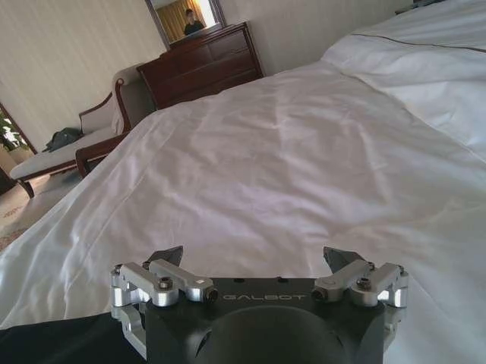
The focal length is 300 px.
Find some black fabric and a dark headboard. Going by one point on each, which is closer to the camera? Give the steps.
Black fabric: at (68, 136), depth ~ 353.5 cm
Dark headboard: at (218, 61), depth ~ 283.7 cm
Comparison: 283.7 < 353.5
Answer: dark headboard
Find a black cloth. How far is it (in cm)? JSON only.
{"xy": [191, 28], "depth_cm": 311.9}
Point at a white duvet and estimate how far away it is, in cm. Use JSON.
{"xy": [353, 151], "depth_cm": 54.2}
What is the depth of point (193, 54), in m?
2.84
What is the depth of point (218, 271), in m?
0.42
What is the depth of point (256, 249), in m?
0.43
